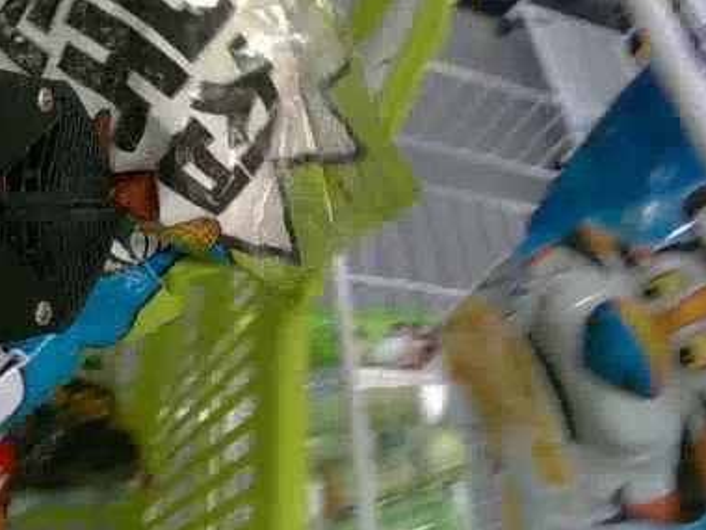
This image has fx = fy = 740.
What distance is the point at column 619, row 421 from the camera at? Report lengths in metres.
About 0.387 m from the camera.
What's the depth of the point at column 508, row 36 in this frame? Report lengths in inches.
I'd estimate 82.0 in.
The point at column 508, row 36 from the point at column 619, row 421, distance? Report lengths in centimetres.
approx 188.0 cm
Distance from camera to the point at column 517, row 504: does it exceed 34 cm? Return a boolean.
true
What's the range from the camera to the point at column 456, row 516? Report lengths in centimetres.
Somewhere near 71.1 cm.
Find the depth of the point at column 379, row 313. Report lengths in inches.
Around 30.2 in.
